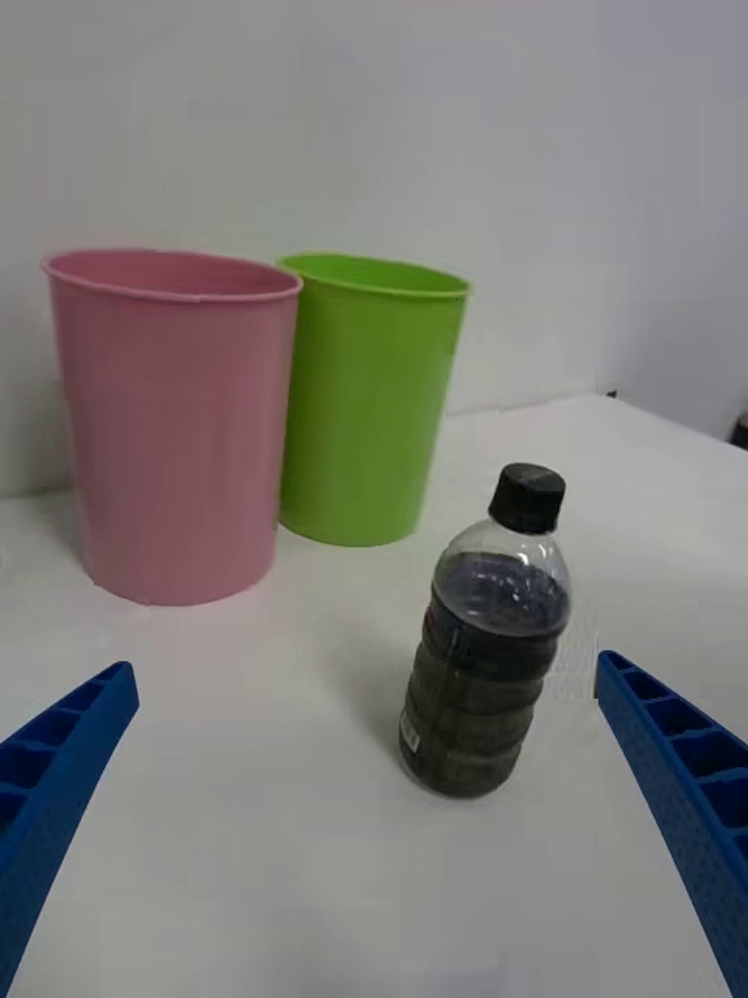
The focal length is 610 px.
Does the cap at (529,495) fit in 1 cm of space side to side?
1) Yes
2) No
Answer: 2) No
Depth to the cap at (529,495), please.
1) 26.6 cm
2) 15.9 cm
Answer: 1) 26.6 cm
